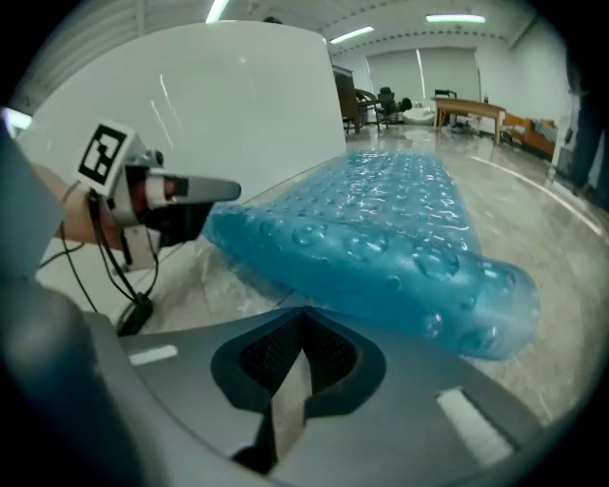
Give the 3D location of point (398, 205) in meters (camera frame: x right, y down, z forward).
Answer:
(0.159, -0.059, 0.214)

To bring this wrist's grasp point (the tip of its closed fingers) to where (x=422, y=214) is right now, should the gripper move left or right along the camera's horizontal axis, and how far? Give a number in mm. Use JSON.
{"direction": "right", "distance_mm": 190}

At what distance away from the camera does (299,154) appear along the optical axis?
0.471m

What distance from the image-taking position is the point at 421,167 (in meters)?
0.314

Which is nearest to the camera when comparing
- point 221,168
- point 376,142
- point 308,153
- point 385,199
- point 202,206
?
point 202,206

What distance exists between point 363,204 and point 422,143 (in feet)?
2.975

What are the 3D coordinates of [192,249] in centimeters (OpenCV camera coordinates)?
(-26.0, 2.0, 29.3)

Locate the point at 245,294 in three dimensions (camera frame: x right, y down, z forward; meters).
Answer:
(-0.074, 0.069, 0.172)

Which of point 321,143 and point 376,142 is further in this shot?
point 376,142

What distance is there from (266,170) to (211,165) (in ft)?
0.540

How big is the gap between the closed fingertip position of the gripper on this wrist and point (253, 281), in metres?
0.098

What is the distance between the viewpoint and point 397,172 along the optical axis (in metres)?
0.317

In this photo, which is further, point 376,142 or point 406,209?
point 376,142

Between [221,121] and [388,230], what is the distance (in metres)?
0.455

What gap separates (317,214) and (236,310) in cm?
19.7

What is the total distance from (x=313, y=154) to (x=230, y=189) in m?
0.459

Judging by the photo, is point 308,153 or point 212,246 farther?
point 308,153

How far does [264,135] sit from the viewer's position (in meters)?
0.370

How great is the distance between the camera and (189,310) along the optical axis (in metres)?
0.170

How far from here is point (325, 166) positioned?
0.494m

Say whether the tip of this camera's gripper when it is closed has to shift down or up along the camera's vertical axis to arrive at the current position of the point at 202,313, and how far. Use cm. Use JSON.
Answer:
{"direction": "down", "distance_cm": 4.7}

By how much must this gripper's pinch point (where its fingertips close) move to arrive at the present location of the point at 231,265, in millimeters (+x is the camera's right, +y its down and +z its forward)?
(-108, -13, 111)

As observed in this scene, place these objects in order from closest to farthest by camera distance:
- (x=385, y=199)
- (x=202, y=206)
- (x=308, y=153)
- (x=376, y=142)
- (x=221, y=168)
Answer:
(x=202, y=206)
(x=385, y=199)
(x=221, y=168)
(x=308, y=153)
(x=376, y=142)

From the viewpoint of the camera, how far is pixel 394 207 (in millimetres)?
213

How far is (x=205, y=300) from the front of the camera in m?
0.179

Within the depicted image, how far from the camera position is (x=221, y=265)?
0.224 metres

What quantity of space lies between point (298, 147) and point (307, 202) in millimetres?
288
